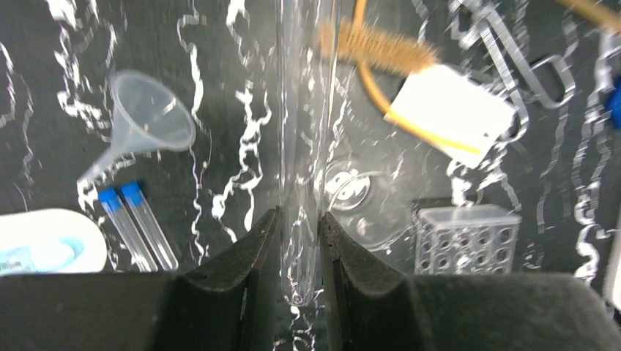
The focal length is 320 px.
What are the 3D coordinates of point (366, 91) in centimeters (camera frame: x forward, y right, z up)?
(26.2, 5.1, 7.2)

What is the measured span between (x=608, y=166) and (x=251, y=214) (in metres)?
0.35

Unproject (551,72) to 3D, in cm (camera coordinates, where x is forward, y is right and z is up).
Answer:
(27.4, 21.6, 9.4)

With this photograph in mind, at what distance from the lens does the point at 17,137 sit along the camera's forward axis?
9.53 inches

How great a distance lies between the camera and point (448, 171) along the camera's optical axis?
288mm

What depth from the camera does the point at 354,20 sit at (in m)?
0.24

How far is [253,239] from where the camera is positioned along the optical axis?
4.14 inches

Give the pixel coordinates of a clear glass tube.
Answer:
[300,131]

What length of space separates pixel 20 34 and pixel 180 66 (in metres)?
0.11

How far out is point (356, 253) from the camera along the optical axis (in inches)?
3.66

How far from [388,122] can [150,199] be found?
0.695 ft

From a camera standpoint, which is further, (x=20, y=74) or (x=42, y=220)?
(x=42, y=220)

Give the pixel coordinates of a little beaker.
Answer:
(359, 194)

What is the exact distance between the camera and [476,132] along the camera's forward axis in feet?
0.90

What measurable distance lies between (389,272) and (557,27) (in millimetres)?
309

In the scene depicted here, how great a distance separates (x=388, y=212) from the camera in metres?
0.29

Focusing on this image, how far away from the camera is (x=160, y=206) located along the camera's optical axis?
0.27 metres

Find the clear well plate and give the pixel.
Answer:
(469, 238)

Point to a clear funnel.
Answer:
(150, 121)

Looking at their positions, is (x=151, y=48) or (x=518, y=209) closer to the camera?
(x=151, y=48)

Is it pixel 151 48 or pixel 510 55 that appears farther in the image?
pixel 510 55
